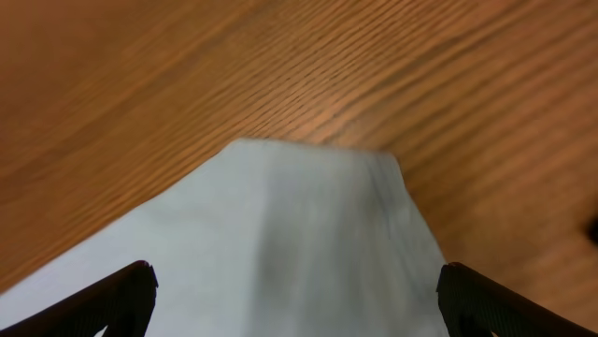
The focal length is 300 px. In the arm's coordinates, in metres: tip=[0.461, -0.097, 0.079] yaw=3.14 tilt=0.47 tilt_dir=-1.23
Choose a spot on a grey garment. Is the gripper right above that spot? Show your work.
Grey garment: at (285, 241)
Spot straight below the gripper: (321, 229)
Error right in the image: about -0.022 m
Error up in the image: about -0.009 m
Image right, in the arm's axes = (cos(yaw), sin(yaw)) = (cos(3.14), sin(3.14)) = (-1.000, 0.002)
Image up, in the arm's axes = (-sin(yaw), cos(yaw)) = (-0.002, -1.000)
Move = error right * image right + error up * image up = -0.022 * (-1.000, 0.002) + (-0.009) * (-0.002, -1.000) = (0.022, 0.009) m
Goal = tip + move = (0.461, -0.097) + (0.022, 0.009) = (0.483, -0.088) m
Distance to move = sqrt(0.022^2 + 0.009^2) = 0.024 m
Lined up (within 0.02 m)? 0.024 >= 0.02, so no
